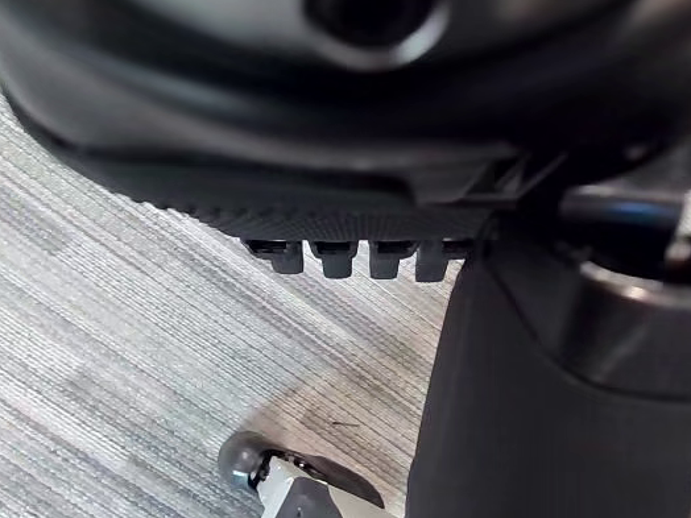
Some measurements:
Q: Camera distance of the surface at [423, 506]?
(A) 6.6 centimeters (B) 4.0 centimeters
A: A
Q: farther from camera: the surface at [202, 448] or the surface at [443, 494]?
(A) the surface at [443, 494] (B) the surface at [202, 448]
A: B
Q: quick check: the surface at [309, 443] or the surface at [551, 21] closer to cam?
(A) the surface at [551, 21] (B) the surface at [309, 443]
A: A
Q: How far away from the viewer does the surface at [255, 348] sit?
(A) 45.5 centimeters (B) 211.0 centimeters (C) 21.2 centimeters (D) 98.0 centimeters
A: A
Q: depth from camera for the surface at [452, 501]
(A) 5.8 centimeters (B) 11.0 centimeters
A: A
